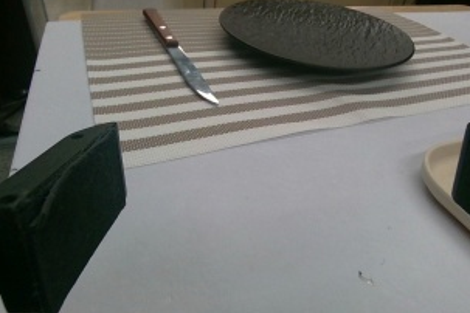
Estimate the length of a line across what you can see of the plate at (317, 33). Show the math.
Physical span ≈ 20.3 cm
Opposite edges: (219, 19), (415, 49)
Span in the image = √((415 - 219)² + (49 - 19)²) = 198 px
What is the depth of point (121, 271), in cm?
14.4
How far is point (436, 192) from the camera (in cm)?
18.9
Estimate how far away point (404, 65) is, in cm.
35.9
